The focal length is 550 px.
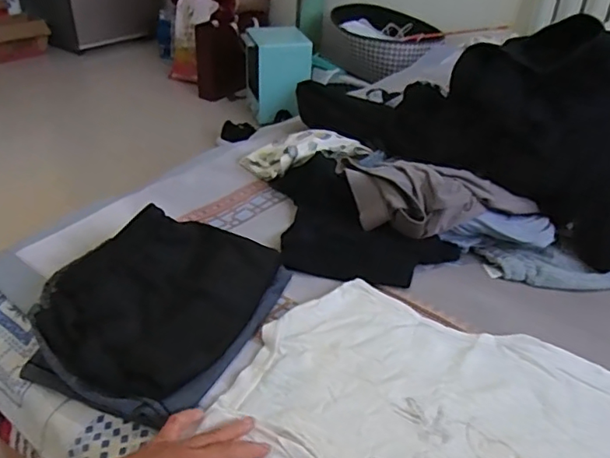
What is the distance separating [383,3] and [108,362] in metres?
2.07

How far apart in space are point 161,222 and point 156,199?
204 mm

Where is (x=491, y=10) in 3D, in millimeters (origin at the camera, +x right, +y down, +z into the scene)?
(694, -812, 2039)

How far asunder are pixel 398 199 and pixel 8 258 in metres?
0.55

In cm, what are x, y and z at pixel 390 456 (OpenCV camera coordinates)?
(8.4, 22.3, 54.0)

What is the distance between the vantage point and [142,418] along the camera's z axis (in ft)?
1.86

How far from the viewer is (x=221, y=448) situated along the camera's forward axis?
503 millimetres

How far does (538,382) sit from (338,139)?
537mm

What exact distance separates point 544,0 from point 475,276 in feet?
5.02

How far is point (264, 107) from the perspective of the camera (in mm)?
2291

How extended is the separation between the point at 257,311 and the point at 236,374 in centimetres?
9.0

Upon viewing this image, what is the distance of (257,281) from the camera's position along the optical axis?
2.299 feet

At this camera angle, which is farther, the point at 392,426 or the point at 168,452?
the point at 392,426

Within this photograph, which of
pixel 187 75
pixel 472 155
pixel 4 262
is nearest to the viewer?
pixel 4 262

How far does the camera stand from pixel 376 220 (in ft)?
2.67

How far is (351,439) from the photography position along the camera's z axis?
55.1 cm

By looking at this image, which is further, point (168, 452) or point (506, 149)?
point (506, 149)

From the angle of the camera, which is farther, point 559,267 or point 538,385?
point 559,267

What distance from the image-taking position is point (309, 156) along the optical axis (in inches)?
36.33

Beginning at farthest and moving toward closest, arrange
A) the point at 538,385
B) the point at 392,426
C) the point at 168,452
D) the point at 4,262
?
the point at 4,262 → the point at 538,385 → the point at 392,426 → the point at 168,452

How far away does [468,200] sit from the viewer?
786 mm

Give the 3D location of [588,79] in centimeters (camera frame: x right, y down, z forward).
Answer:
(40.5, -21.3, 78.3)

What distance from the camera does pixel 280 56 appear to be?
2.18 meters
